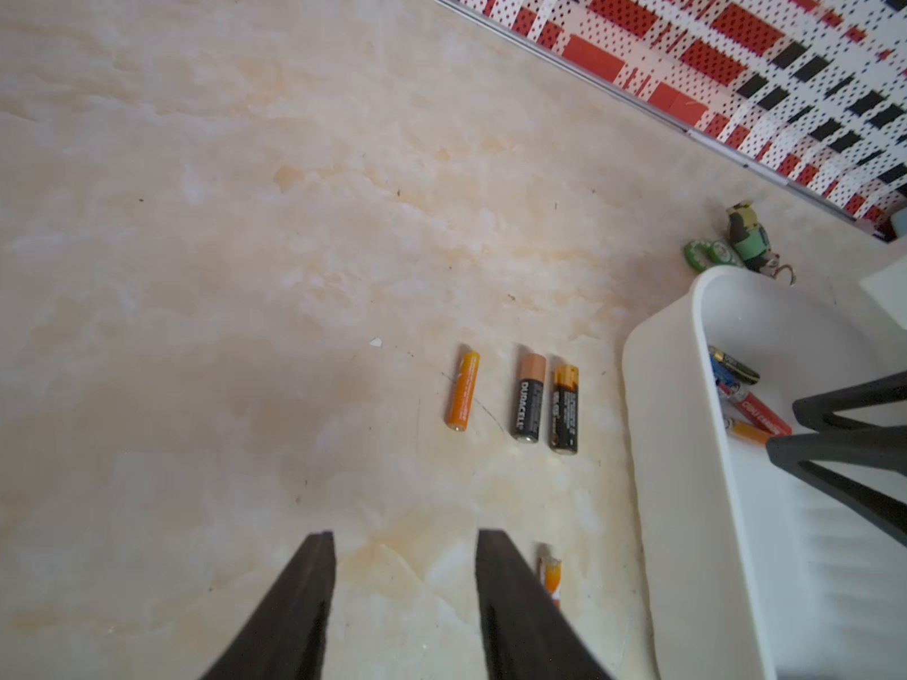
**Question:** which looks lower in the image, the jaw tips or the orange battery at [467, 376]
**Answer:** The jaw tips are lower in the image.

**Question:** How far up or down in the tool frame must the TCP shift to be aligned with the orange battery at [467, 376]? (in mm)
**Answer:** The gripper's vertical error to the orange battery at [467, 376], expressed in its own frame, is 28 millimeters down.

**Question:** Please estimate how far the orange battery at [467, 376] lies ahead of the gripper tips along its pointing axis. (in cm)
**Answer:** The orange battery at [467, 376] lies ahead of the gripper tips, along the gripper axis, by 12.0 centimeters.

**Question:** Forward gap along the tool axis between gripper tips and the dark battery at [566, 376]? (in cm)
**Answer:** The remaining forward travel before the fingers are even with the dark battery at [566, 376] is 13.4 centimeters.

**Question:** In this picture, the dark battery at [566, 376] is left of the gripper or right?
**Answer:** Relative to the gripper, the dark battery at [566, 376] is on the right.

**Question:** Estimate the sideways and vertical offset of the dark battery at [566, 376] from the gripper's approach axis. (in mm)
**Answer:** Aligning the claw with the dark battery at [566, 376] in the gripper frame takes 99 millimeters right and 37 millimeters down.

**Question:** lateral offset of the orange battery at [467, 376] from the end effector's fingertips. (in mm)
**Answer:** The side-to-side move that centers the gripper on the orange battery at [467, 376] is 37 millimeters right.

